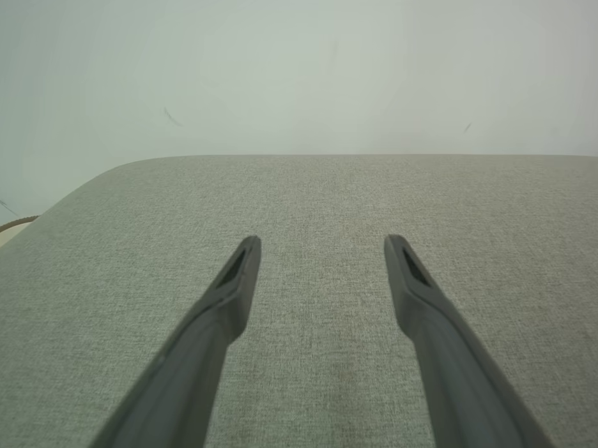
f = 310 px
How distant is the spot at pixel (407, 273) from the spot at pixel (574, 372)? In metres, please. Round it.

0.16

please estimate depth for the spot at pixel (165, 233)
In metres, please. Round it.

0.28

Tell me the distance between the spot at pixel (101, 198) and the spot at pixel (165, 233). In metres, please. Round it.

0.14

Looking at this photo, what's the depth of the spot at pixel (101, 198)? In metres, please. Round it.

0.36

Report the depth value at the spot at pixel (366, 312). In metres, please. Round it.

0.20

